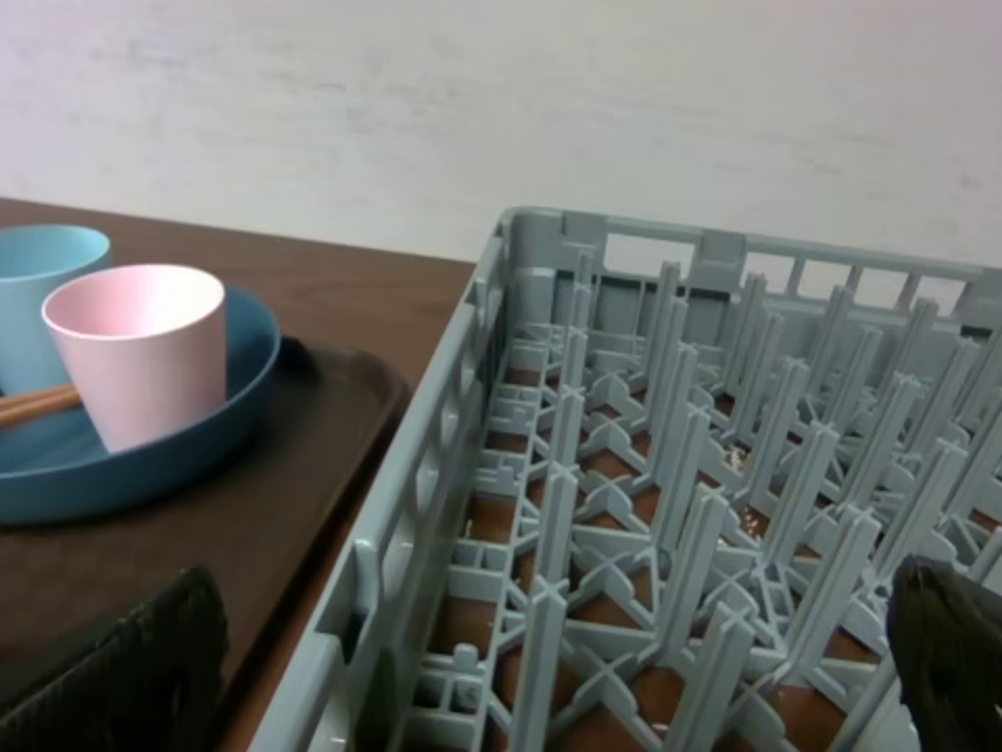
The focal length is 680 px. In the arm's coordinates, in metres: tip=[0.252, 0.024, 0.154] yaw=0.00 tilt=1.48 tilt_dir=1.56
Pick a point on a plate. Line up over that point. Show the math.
Plate: pixel (30, 477)
Where the gripper would land: below the picture
Gap right in the picture ≈ -0.196 m
Gap up in the picture ≈ 0.146 m
Picture right, in the arm's axes = (cos(yaw), sin(yaw)) = (cos(0.00), sin(0.00)) = (1.000, 0.000)
Picture up, in the arm's axes = (-sin(yaw), cos(yaw)) = (0.000, 1.000)
Move = gap right × picture right + gap up × picture up = -0.196 × (1.000, 0.000) + 0.146 × (0.000, 1.000) = (-0.196, 0.146) m
New position = tip + move = (0.252, 0.024) + (-0.196, 0.146) = (0.056, 0.170) m
Length of the move = √((-0.196)² + 0.146²) = 0.244 m
Lined up before moving (within 0.02 m)? 0.244 ≥ 0.02, so no
